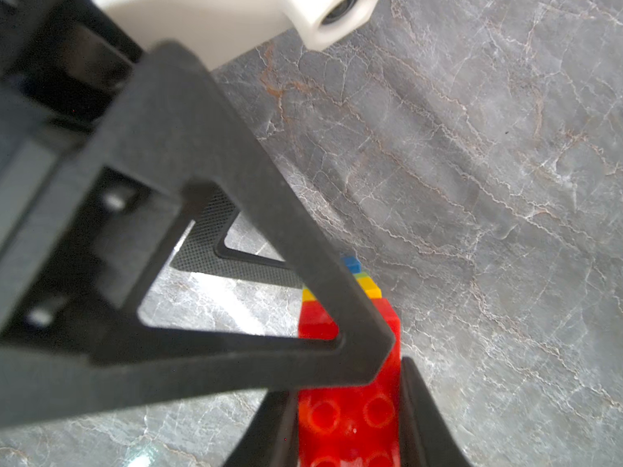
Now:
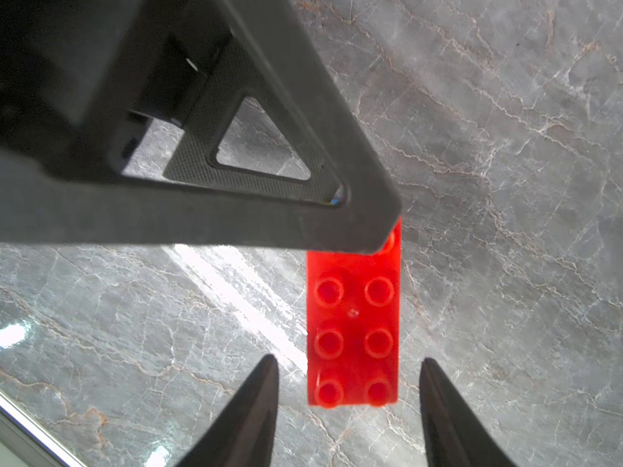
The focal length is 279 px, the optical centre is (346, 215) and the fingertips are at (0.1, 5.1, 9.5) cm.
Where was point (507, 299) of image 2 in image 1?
[489, 382]
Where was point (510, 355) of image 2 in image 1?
[490, 438]
